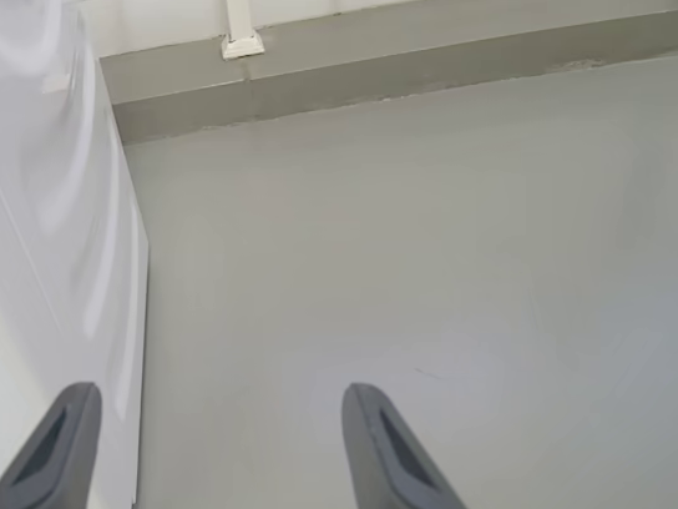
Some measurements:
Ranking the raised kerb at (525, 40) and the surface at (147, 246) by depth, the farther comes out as the raised kerb at (525, 40).
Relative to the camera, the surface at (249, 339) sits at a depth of 24.0 inches.
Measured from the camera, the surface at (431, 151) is 34.3 inches away.
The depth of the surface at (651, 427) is 20.8 inches.
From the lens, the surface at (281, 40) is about 41.3 inches away.
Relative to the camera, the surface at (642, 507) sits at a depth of 18.6 inches.
